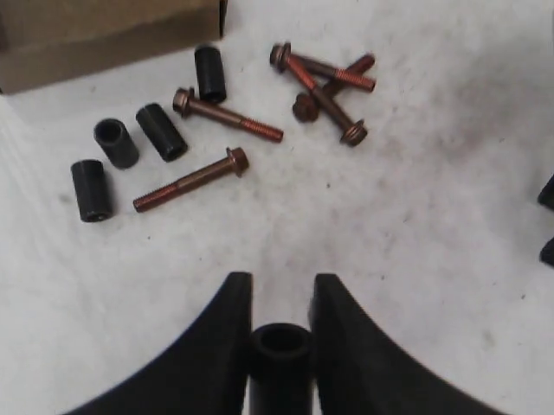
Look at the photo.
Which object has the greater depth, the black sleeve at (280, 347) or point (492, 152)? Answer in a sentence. Seen from the camera, of the black sleeve at (280, 347) and point (492, 152) the further one is point (492, 152).
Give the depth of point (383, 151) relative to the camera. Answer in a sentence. Relative to the camera, point (383, 151) sits at a depth of 296 millimeters.
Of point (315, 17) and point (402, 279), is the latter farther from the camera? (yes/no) No.
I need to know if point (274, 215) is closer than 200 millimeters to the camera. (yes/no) No.
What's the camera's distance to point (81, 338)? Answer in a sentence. The estimated depth of point (81, 338) from the camera is 243 millimeters.
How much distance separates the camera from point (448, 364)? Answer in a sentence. From where the picture was taken, point (448, 364) is about 260 millimeters away.
